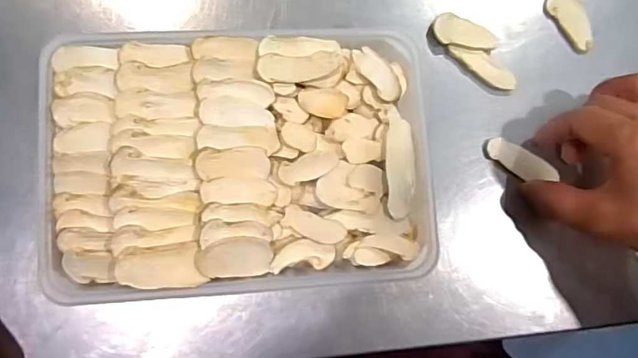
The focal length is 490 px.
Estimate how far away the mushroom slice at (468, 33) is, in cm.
34.4
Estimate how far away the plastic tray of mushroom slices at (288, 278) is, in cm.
30.5
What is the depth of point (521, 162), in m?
0.333
